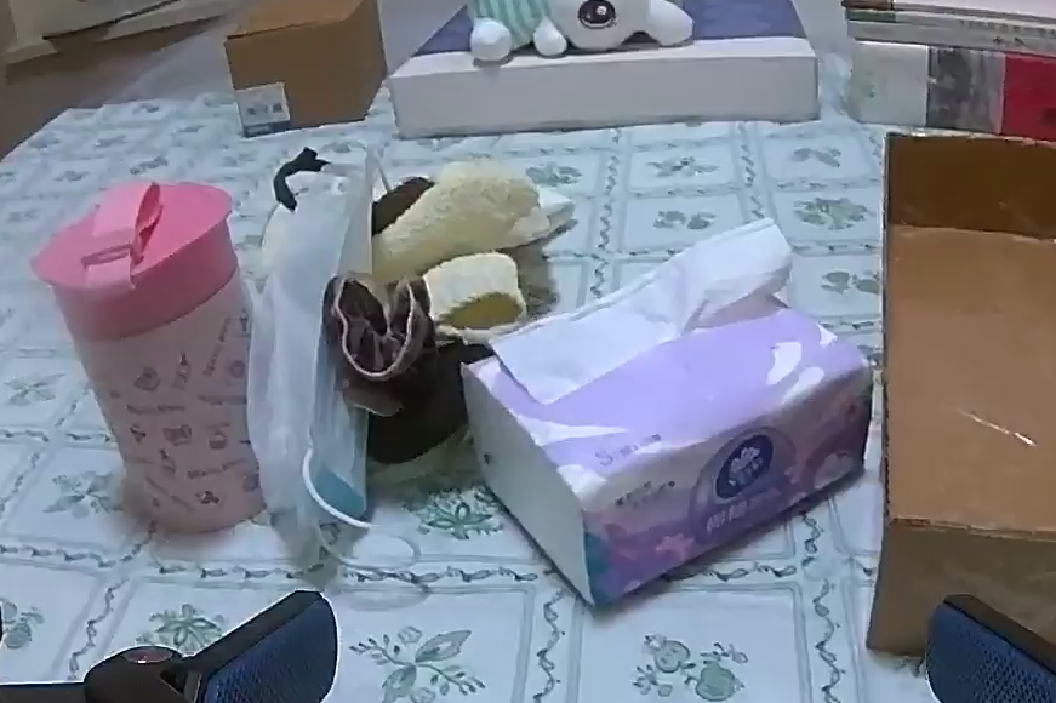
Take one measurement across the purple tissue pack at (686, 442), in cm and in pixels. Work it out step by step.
Actual size ≈ 11.2 cm
Edge pixels: (611, 295), (738, 542)
Size in pixels = sqrt((738 - 611)^2 + (542 - 295)^2) = 278 px
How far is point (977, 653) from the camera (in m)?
0.11
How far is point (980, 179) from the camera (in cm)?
52.1
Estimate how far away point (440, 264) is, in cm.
43.8
